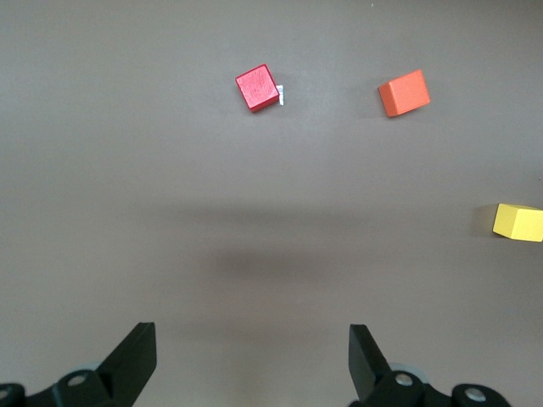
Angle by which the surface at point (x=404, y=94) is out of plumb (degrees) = 89
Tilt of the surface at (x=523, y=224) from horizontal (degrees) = 5
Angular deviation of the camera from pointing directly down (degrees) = 10
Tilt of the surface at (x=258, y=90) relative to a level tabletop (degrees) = 2
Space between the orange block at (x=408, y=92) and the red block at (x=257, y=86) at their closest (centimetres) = 15.1
